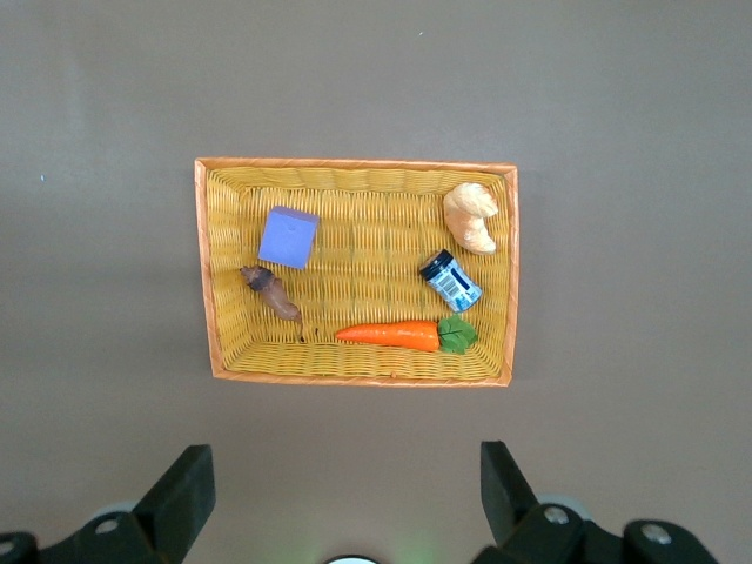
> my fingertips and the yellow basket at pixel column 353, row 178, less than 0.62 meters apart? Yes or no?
Yes.
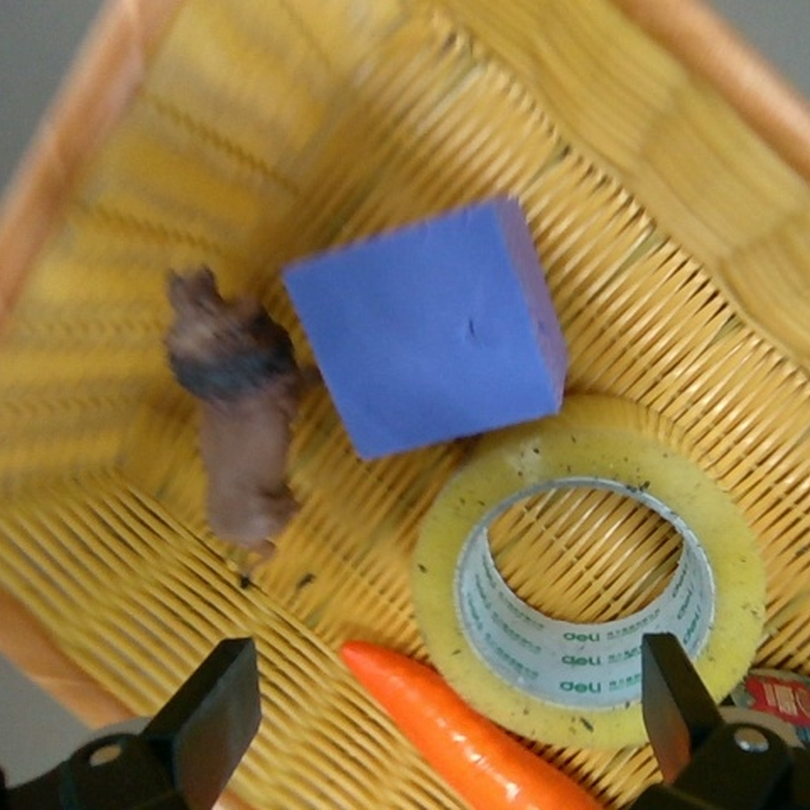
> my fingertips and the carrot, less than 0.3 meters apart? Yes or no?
Yes.
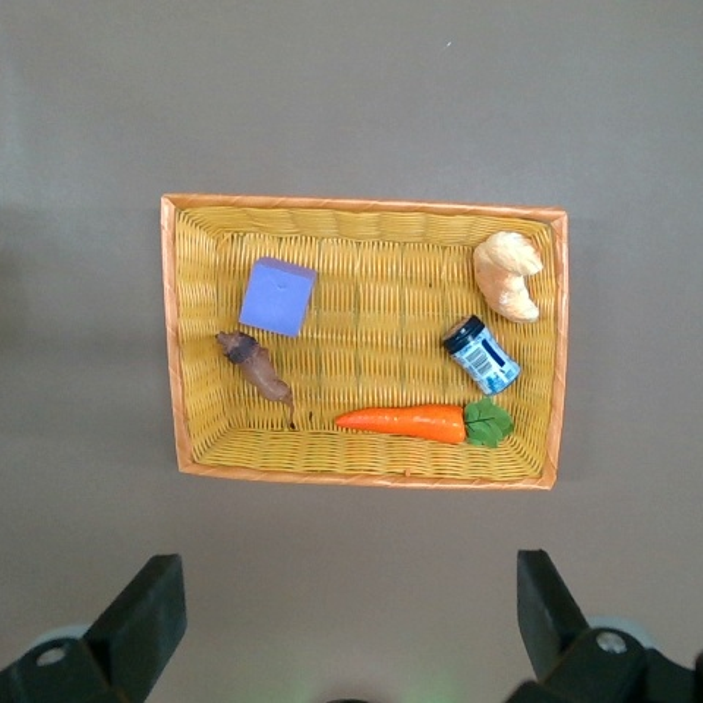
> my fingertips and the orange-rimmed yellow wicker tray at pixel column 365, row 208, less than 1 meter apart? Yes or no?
Yes.
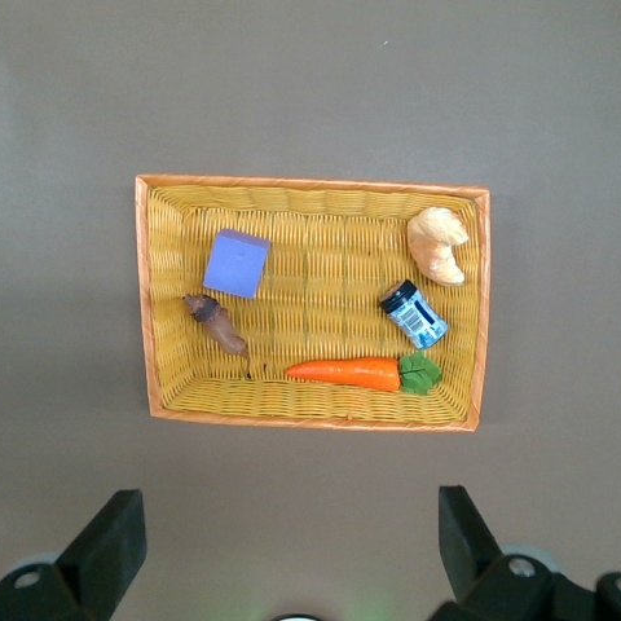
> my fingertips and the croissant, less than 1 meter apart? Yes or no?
Yes.
